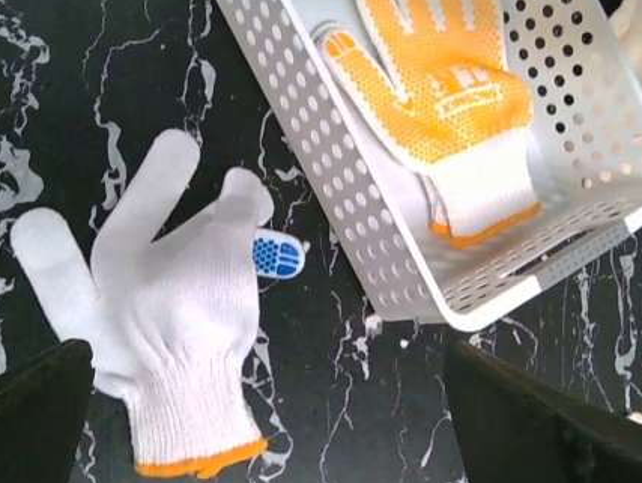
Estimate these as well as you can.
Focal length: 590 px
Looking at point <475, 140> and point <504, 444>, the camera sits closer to point <504, 444>.
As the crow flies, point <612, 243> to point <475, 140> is 108 millimeters.
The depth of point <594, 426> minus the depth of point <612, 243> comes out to -270 millimeters.
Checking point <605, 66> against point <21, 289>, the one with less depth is point <21, 289>.
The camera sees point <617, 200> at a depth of 417 millimeters.
